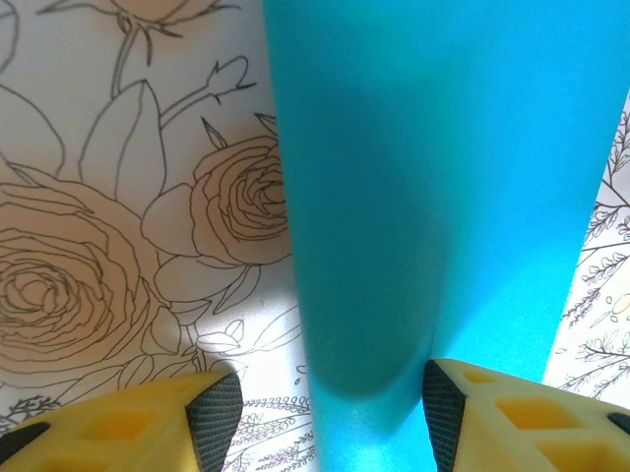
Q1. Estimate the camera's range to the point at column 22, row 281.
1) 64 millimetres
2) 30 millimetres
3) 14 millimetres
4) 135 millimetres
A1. 1

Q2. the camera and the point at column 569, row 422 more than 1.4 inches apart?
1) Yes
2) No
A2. 1

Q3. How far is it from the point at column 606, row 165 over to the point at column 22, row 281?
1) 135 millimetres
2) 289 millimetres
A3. 1

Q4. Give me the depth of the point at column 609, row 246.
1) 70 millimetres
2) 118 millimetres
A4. 2

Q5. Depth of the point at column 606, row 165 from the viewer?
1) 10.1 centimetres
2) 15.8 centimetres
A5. 1

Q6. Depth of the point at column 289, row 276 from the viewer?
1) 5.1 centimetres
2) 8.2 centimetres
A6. 2

